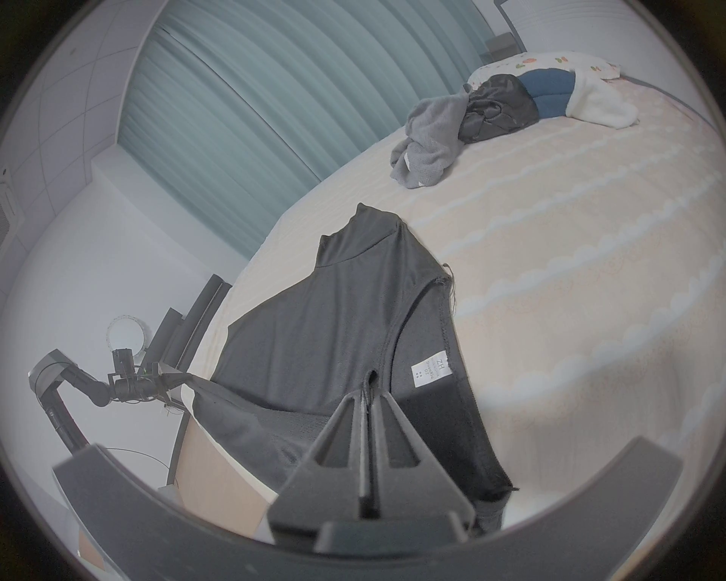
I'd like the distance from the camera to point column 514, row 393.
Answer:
3.8 in
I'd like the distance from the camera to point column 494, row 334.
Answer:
5.0 in
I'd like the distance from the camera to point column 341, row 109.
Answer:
43.0 in
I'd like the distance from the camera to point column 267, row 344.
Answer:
13.0 in
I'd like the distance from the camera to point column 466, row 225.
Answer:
8.1 in
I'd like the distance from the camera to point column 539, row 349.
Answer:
4.0 in
